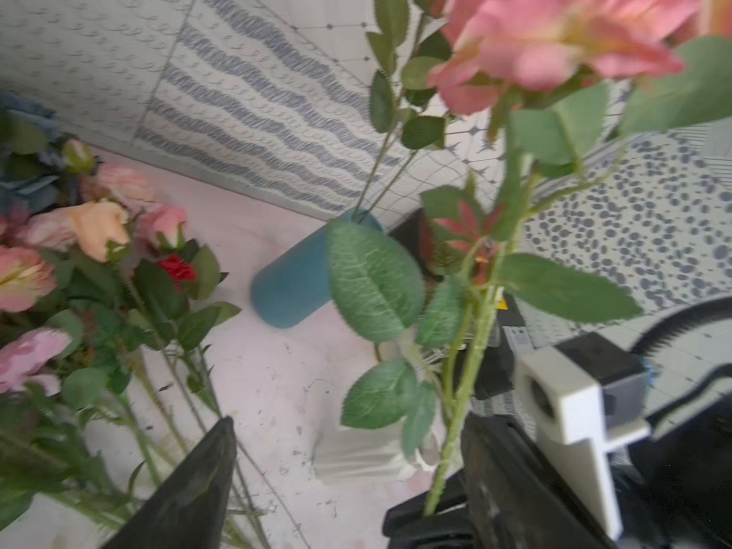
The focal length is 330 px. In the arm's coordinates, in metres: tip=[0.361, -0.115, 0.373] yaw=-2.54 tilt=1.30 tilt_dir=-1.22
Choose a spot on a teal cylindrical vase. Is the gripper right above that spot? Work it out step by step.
Teal cylindrical vase: at (293, 284)
Spot straight below the gripper: (90, 520)
Gap right in the image ≈ 0.113 m
Gap up in the image ≈ 0.238 m
Image right, in the arm's axes = (cos(yaw), sin(yaw)) = (cos(-2.54), sin(-2.54)) = (-0.824, -0.566)
Image up, in the arm's axes = (-sin(yaw), cos(yaw)) = (0.566, -0.824)
Move = gap right · image right + gap up · image up = 0.113 · (-0.824, -0.566) + 0.238 · (0.566, -0.824) = (0.042, -0.260) m
Goal = tip + move = (0.361, -0.115) + (0.042, -0.260) = (0.403, -0.375) m
Distance to move = √(0.042² + (-0.260)²) = 0.263 m
Lined up (within 0.02 m)? 0.263 ≥ 0.02, so no
